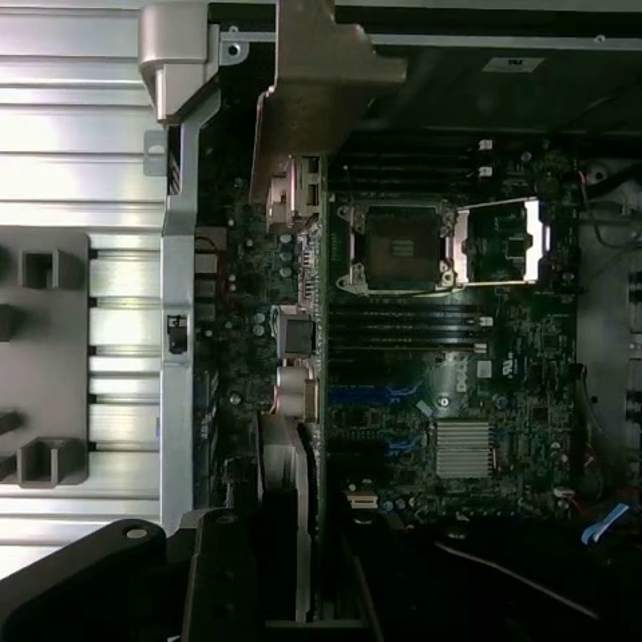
Question: Can the hand, opened 3 cm, get around the finned heatsink located at column 464, row 447? Reply YES or NO.
Answer: NO

